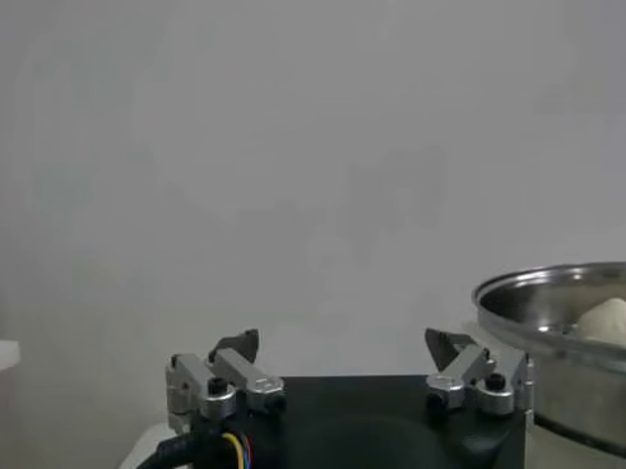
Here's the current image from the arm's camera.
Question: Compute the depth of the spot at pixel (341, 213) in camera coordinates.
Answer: 24.8 inches

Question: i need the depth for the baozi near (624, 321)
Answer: 15.3 inches

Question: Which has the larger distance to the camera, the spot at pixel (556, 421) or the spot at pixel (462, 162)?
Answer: the spot at pixel (462, 162)

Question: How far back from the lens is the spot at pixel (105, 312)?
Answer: 25.3 inches

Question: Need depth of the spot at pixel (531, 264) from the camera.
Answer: 25.2 inches

